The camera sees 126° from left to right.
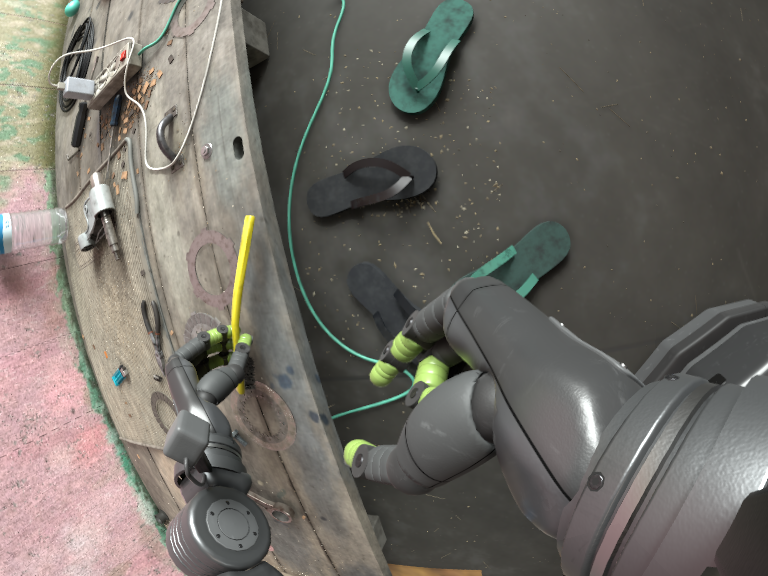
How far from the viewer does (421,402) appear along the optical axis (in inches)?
4.24

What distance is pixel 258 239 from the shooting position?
375 mm

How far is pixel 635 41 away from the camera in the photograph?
36.6cm

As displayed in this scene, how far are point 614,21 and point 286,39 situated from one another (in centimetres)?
61.4

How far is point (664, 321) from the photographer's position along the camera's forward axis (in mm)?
449

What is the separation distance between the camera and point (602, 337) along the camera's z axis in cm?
49.2

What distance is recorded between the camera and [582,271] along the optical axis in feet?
1.592

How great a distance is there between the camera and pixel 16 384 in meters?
0.423

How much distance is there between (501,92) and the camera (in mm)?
468

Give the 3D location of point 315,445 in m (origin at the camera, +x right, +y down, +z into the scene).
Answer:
(-0.088, 0.203, 0.412)

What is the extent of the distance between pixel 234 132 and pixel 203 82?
0.335 feet

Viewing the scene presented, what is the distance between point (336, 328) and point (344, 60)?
0.499m

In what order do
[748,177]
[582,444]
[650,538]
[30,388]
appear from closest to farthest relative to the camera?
[650,538], [582,444], [748,177], [30,388]

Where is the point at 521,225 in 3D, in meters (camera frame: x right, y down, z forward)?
(0.213, -0.097, 0.504)

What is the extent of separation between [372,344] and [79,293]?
2.195 feet

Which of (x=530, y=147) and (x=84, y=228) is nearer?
(x=530, y=147)

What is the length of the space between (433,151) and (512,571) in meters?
0.985

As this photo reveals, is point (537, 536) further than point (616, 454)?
Yes

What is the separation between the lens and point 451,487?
63.9 centimetres

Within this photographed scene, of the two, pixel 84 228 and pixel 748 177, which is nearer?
pixel 748 177

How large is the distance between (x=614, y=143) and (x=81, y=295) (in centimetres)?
106.6

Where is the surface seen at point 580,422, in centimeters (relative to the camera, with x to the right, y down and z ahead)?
(4.2, 2.9, 6.3)

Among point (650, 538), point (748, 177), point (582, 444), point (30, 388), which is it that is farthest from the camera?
point (30, 388)
